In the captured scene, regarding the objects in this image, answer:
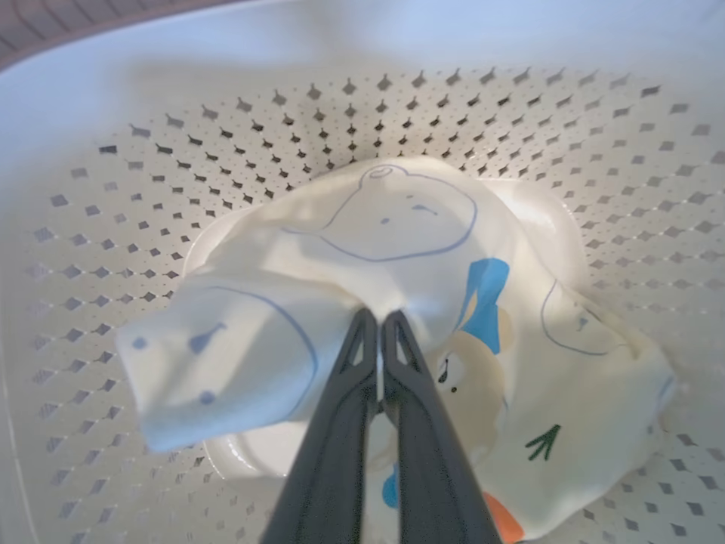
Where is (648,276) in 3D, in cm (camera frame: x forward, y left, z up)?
(16.1, -13.2, -0.2)

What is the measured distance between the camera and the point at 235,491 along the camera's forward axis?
22.3 cm

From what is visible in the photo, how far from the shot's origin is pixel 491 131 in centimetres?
16.7

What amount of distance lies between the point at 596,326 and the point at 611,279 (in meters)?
0.030

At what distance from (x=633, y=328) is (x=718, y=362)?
37 mm

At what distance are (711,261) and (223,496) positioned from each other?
0.268 meters

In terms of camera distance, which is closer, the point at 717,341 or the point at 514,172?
the point at 717,341

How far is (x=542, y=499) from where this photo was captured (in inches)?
5.89

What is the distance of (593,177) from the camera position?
16.9 centimetres

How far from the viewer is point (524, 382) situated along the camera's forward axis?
0.522 feet

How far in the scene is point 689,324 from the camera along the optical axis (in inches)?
5.75

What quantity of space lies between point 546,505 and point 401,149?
17.3 centimetres

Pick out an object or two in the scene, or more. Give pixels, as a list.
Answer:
- basket (430,45)
- clothes (399,220)

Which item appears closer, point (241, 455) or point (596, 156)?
point (596, 156)

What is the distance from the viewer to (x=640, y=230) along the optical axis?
0.159 meters

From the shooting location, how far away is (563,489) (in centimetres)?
15.0

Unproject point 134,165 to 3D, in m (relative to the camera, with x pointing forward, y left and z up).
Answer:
(0.154, 0.094, 0.044)
